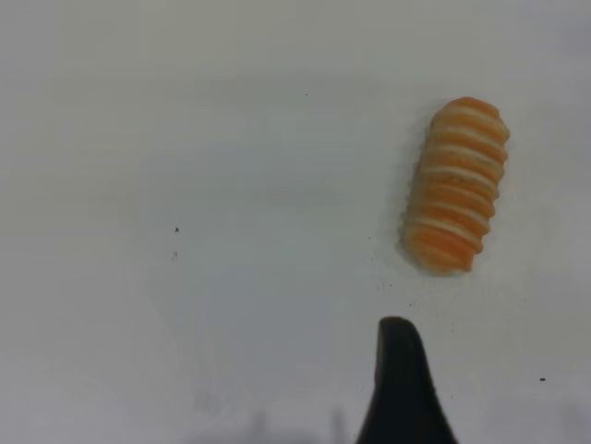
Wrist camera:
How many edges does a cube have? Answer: 12 edges
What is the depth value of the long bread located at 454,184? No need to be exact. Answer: 42 cm.
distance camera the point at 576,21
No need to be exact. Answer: About 52 cm from the camera.
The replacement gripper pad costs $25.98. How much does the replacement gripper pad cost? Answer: $25.98
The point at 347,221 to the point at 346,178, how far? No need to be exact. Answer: My estimate is 4 cm.
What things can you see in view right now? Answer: A ridged, bread-like item, a dark finger-like part and a pale surface
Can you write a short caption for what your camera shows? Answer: A ridged orange-brown item lies on a pale surface, with a dark finger-like shape at the bottom edge.
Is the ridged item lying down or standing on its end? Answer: It is lying down on the surface.
